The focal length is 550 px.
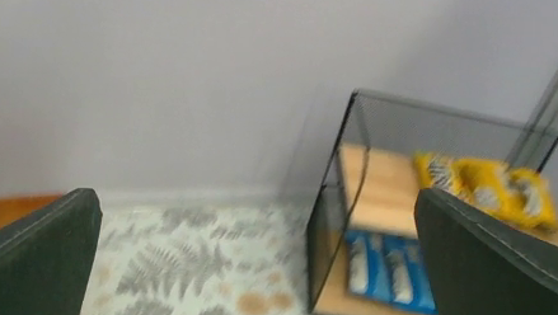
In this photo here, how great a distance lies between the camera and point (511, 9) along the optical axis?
0.804 m

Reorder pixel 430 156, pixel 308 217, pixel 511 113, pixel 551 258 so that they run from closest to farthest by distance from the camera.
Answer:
pixel 551 258 → pixel 430 156 → pixel 308 217 → pixel 511 113

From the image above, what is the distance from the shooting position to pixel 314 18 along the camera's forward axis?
715 mm

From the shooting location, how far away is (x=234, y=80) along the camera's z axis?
739 millimetres

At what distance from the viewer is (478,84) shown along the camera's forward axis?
0.884 metres

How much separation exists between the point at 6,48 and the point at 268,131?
1.212ft

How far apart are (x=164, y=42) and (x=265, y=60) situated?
13.9 cm

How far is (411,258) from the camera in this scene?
803mm

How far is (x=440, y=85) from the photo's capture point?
0.862 metres

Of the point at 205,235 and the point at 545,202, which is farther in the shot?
the point at 205,235

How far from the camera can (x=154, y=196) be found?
2.687 ft

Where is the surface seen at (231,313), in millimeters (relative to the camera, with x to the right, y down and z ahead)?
(-59, 193, 693)

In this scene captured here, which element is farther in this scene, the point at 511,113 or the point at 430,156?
the point at 511,113

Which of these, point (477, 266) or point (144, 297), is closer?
point (477, 266)

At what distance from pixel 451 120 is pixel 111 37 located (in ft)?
1.464

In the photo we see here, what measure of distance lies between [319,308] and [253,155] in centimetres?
24.8

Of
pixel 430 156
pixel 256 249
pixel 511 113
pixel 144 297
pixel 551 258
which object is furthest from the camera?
pixel 511 113

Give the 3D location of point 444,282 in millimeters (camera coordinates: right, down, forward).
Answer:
(39, 29, 130)

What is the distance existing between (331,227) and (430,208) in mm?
575

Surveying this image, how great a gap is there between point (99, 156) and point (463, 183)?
0.485 m

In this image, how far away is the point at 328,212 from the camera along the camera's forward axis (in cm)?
72.8

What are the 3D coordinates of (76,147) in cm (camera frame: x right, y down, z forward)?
(-27.3, -1.3, 73.3)

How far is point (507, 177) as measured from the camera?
72.3 cm
